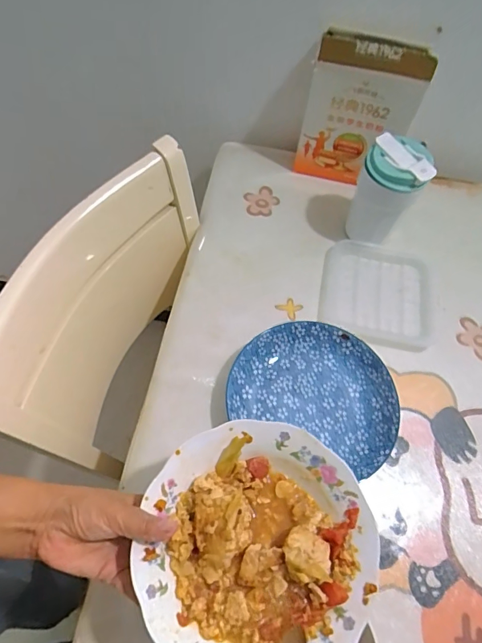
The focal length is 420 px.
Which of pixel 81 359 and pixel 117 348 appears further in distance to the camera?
pixel 117 348

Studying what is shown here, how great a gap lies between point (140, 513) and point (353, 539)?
0.18 metres

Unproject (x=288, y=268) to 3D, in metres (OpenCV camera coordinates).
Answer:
(0.070, -0.079, 0.630)

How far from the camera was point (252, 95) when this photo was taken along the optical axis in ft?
2.25

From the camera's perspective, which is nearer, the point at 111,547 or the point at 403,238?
the point at 111,547

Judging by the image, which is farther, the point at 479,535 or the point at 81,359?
the point at 81,359

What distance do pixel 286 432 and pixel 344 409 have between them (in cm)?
16.6

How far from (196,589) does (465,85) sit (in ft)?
2.91

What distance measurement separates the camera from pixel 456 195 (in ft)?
2.28

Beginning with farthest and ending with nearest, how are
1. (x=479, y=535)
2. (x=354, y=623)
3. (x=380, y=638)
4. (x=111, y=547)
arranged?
(x=479, y=535), (x=380, y=638), (x=111, y=547), (x=354, y=623)

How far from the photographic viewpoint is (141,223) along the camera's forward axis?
0.60m

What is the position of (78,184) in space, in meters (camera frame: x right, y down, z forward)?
(-0.317, -0.268, 0.827)

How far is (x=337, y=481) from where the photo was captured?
0.37 meters

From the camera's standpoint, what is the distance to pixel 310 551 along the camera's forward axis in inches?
13.53

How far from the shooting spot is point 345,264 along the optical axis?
0.63 meters

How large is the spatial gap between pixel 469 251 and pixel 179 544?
572 mm

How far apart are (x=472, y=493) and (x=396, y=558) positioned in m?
0.12

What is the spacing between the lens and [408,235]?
648 mm

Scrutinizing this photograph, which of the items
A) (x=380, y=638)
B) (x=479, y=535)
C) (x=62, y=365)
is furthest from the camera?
(x=62, y=365)

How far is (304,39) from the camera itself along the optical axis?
0.59 meters

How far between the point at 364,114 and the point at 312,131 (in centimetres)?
8.2

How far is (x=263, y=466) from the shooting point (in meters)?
0.38

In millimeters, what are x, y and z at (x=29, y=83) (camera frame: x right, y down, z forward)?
(-263, -296, 527)
